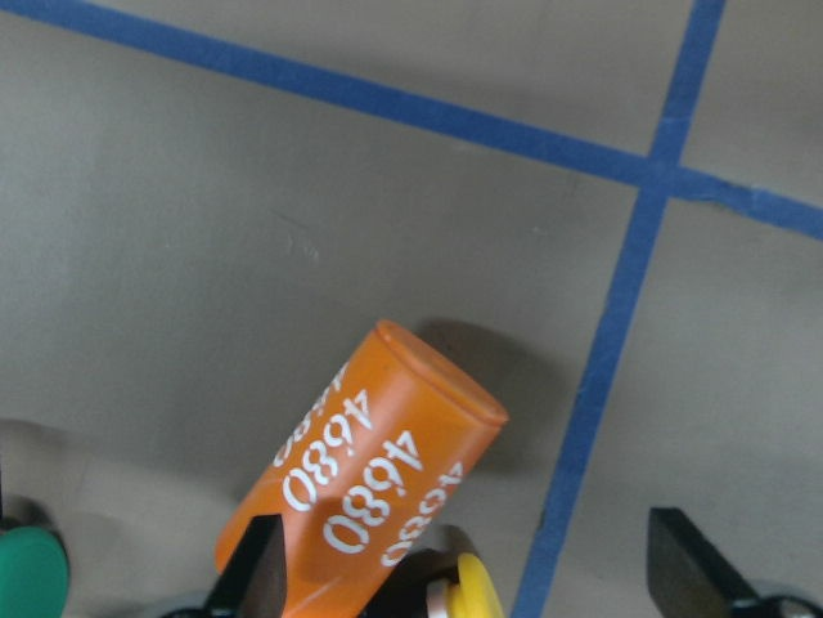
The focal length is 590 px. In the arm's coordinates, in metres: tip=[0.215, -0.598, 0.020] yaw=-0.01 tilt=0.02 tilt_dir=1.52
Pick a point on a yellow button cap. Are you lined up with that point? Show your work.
Yellow button cap: pixel (480, 595)
Going straight down, the gripper lands at: (452, 474)
Gap right in the image ~ 0.007 m
Gap up in the image ~ -0.028 m
Image right, in the arm's axes = (cos(yaw), sin(yaw)) = (cos(-0.01), sin(-0.01)) = (1.000, -0.010)
Image up, in the arm's axes = (-sin(yaw), cos(yaw)) = (0.010, 1.000)
Move = gap right * image right + gap up * image up = 0.007 * (1.000, -0.010) + (-0.028) * (0.010, 1.000) = (0.007, -0.028) m
Goal = tip + move = (0.215, -0.598) + (0.007, -0.028) = (0.222, -0.626) m
Length of the move = sqrt(0.007**2 + (-0.028)**2) = 0.029 m
Lined up (within 0.02 m)? 0.029 >= 0.02, so no
